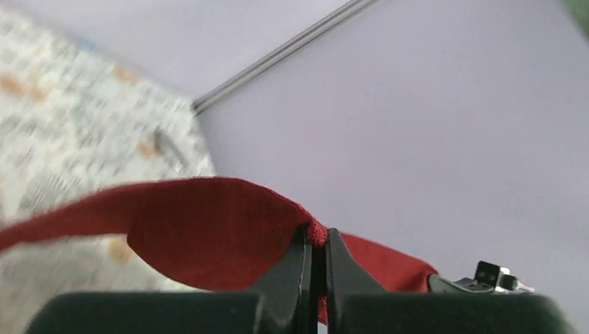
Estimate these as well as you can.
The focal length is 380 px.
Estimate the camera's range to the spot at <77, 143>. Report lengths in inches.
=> It's about 27.8 in away.
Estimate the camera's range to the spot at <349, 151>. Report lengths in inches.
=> It's about 39.0 in away.
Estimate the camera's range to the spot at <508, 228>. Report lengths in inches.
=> It's about 32.0 in away.
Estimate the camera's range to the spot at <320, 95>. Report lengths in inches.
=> It's about 41.3 in away.
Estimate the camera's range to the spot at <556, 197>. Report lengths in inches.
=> It's about 30.9 in away.
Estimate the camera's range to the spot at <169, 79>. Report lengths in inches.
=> It's about 41.7 in away.
